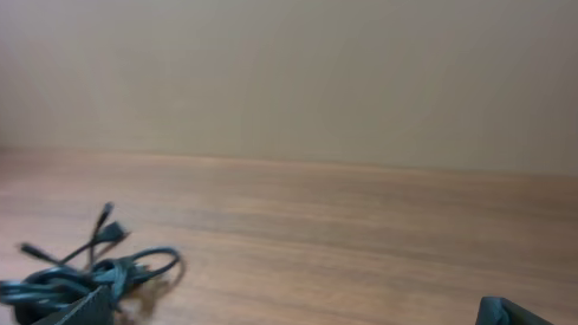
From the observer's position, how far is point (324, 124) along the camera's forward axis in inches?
24.81

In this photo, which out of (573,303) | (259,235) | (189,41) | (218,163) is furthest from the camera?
(218,163)

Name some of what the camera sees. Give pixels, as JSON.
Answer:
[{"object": "cables", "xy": [75, 275]}]

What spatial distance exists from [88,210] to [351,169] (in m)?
0.41

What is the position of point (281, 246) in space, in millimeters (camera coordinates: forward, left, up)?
(443, 8, -97)

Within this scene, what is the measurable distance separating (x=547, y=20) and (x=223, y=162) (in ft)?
1.72

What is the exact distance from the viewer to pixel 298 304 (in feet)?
1.16

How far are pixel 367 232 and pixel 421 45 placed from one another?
27.6 cm

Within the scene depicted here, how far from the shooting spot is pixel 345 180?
58.6cm

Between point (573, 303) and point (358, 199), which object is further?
point (358, 199)

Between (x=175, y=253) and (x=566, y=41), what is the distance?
551 mm

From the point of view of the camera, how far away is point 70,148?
83.6cm

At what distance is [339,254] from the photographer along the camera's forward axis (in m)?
0.42

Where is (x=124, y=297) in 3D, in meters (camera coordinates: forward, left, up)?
(0.384, 0.165, -0.136)

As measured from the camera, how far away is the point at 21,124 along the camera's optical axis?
0.85 metres

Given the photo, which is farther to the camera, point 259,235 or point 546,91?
point 546,91

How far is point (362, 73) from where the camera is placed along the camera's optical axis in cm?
57.7

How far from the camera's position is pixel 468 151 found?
1.878 feet
